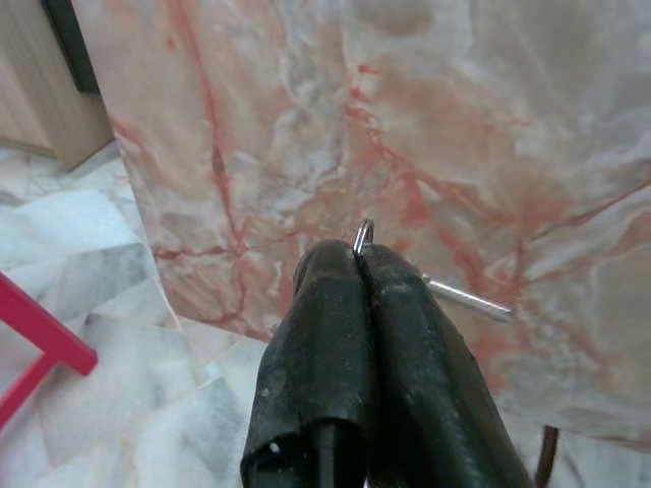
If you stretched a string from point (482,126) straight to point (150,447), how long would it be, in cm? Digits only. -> 81.1
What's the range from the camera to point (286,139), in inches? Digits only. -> 16.0
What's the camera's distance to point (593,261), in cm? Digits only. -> 39.3
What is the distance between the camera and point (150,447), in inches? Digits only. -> 30.7
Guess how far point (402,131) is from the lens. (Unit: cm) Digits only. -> 36.6
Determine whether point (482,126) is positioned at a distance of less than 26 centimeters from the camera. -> Nope
